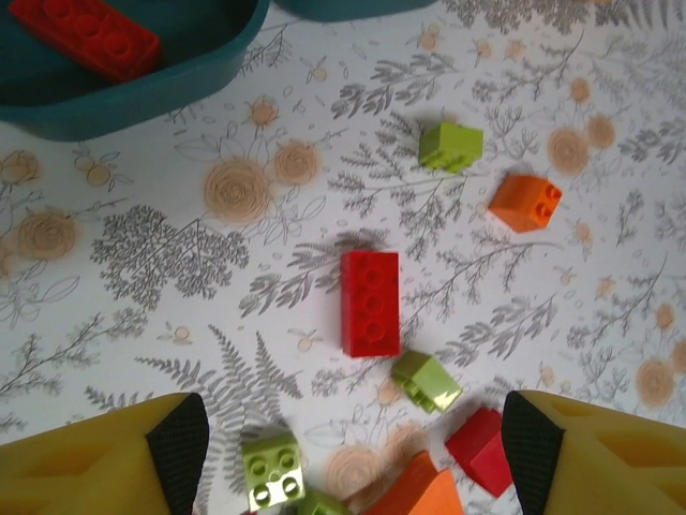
If I put my fingers on the right side of the orange lego at column 525, row 203, from the camera's view, are they between the orange lego at column 525, row 203 and the red lego at column 370, row 299?
A: no B: yes
Answer: A
If a flashlight at the orange lego at column 525, row 203 were aimed straight at the red lego at column 370, row 299, which way across the photo would its beam point, left or right?
A: left B: right
Answer: A
Trimming the picture strip by strip from its bottom, does the orange lego at column 525, row 203 survive longer than the red lego at column 370, row 299?
A: yes B: no
Answer: A
